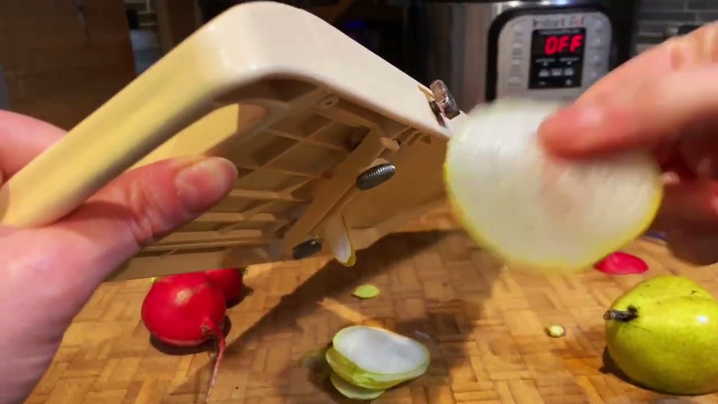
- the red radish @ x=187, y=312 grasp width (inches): 1.6
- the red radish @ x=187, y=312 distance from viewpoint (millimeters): 476
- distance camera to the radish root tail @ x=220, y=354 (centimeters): 46.8
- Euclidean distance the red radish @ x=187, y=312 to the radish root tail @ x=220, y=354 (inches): 1.1
